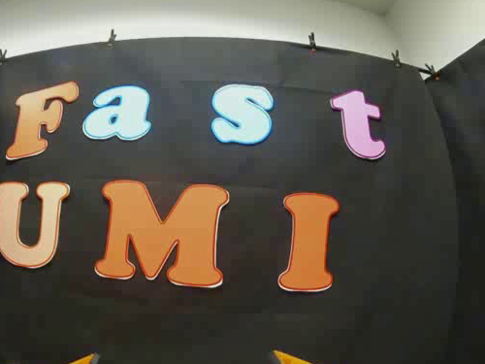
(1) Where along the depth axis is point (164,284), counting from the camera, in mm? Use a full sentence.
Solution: Point (164,284) appears at a camera distance of 804 millimetres.
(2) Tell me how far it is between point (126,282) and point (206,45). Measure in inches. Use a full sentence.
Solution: Going straight from point (126,282) to point (206,45) covers 42.1 inches.
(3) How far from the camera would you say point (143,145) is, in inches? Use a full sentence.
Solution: From the lens, point (143,145) is about 38.4 inches away.
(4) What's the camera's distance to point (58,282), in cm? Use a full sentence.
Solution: Point (58,282) appears at a camera distance of 77.7 centimetres.
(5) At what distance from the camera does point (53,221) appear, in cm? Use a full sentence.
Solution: From the lens, point (53,221) is about 84.7 centimetres away.
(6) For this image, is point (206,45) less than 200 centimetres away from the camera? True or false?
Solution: true
